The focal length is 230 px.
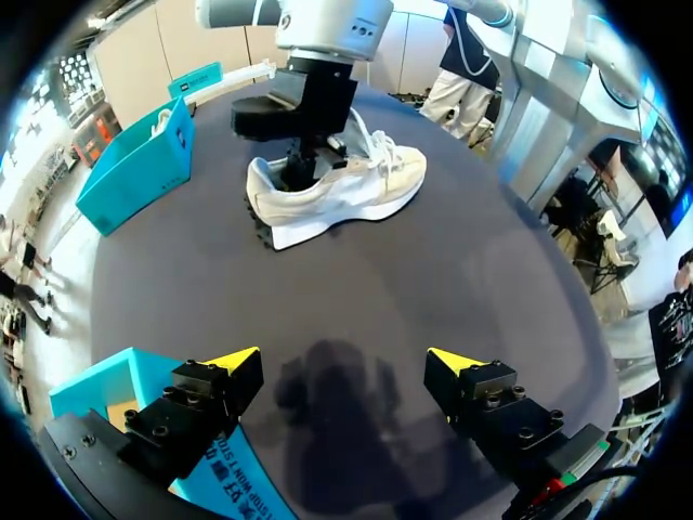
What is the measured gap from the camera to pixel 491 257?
0.311 meters

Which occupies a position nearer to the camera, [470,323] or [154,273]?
[470,323]

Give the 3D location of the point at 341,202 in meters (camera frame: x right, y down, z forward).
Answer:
(-0.004, -0.080, 0.281)

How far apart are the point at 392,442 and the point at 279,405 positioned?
5.31 inches

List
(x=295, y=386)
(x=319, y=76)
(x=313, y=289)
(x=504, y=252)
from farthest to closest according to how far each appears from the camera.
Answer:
(x=504, y=252)
(x=313, y=289)
(x=295, y=386)
(x=319, y=76)

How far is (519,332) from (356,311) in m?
0.245

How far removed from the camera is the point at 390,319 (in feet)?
0.881

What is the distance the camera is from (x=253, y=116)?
5.85 inches

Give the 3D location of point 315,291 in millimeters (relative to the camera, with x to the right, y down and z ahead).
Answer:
(-36, 33, 284)

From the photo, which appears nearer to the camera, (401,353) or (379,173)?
(401,353)

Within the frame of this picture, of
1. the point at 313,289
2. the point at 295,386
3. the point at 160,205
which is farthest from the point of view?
the point at 160,205

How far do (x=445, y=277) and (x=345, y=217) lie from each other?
163 millimetres

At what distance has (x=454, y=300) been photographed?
0.279m

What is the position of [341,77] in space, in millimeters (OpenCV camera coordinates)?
(-3, -171, 157)

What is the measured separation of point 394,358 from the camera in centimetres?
24.6

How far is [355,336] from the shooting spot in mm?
258

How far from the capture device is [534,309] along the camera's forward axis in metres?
0.268

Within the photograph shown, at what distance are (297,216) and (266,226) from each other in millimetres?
57

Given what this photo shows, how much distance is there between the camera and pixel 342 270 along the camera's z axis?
299mm

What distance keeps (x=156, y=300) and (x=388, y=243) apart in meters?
0.374

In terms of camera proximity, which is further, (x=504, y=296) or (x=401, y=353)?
(x=504, y=296)

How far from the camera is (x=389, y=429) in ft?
0.673

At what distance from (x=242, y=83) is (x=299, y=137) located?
5.504ft
